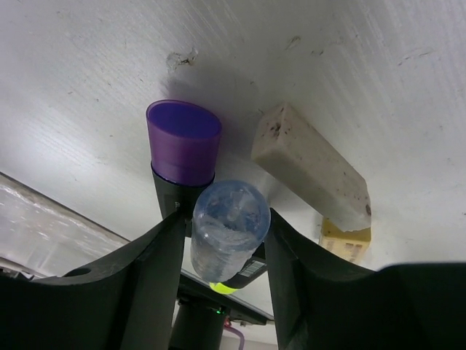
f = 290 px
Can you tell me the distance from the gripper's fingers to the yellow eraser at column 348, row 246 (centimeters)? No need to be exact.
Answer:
6 cm
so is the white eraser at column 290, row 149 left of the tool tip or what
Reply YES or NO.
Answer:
NO
